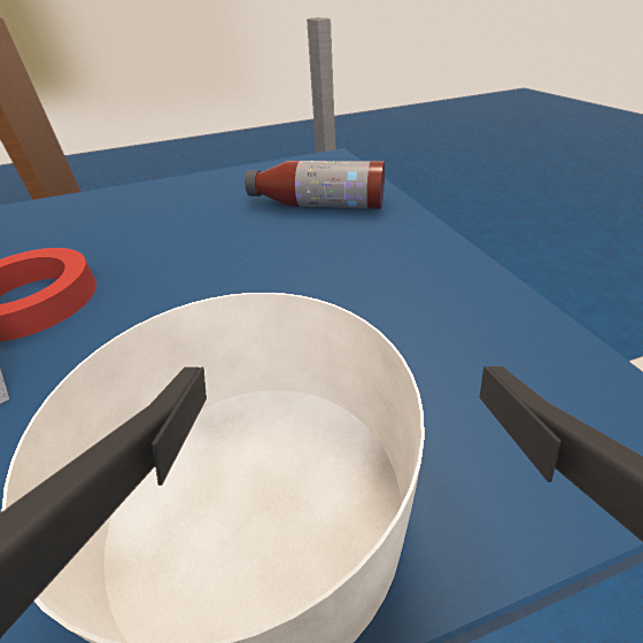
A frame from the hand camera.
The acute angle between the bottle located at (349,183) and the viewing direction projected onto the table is 75 deg.
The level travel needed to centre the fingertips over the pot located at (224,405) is 0.05 m.
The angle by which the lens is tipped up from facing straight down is 51 deg.
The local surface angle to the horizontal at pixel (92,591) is 88 deg.
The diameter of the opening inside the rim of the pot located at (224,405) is 0.15 m.
